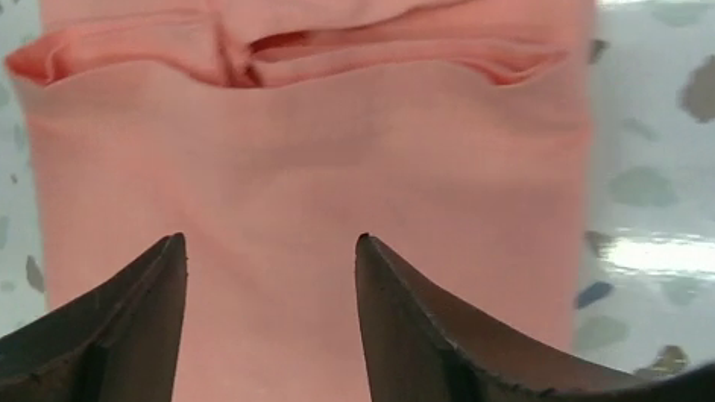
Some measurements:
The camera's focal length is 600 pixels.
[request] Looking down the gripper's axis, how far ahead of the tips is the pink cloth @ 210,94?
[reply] Approx. 0.095 meters
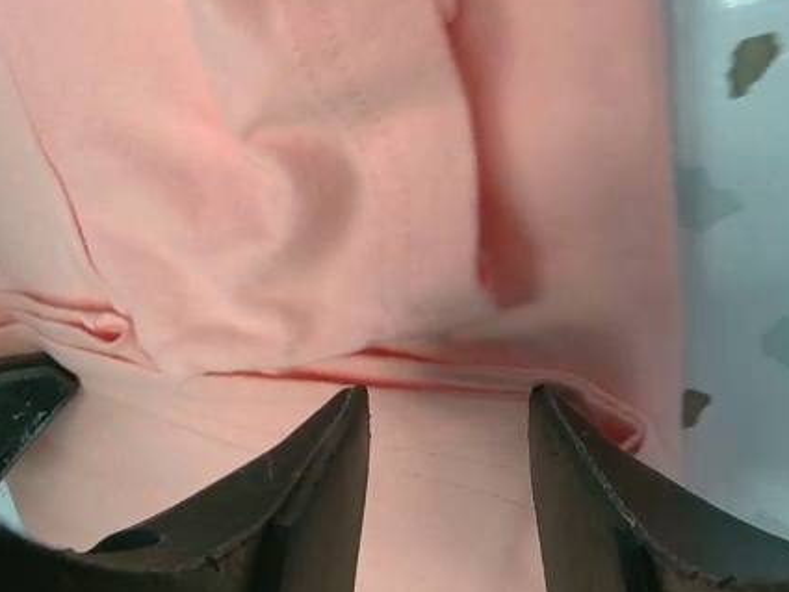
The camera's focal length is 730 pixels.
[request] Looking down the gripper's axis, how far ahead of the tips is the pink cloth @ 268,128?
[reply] Approx. 0.032 meters
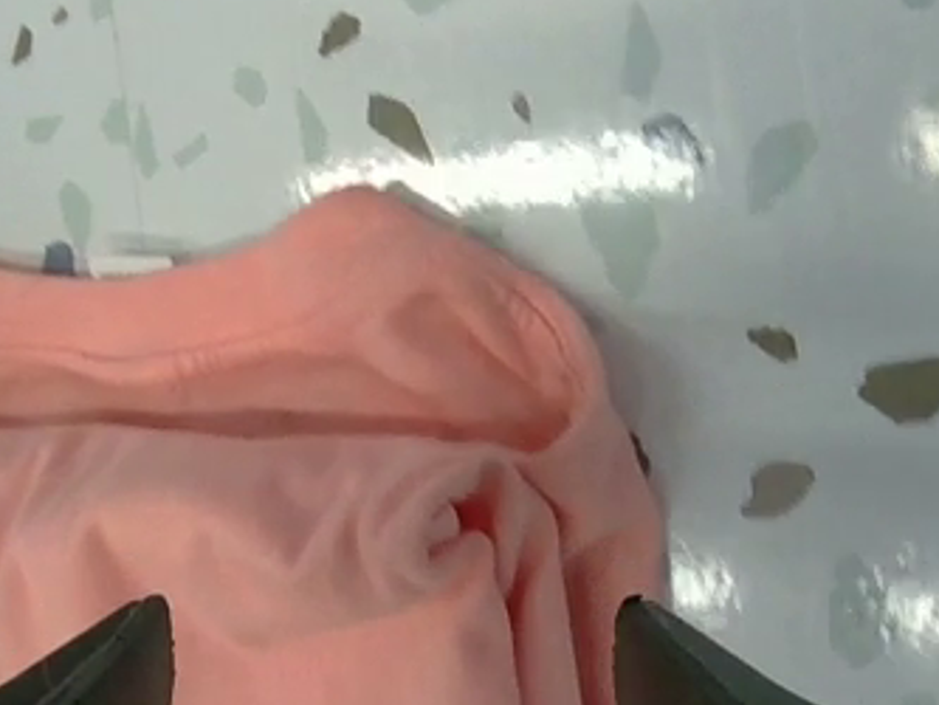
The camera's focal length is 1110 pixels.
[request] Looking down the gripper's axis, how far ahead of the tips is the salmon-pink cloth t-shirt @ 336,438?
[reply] Approx. 0.057 meters
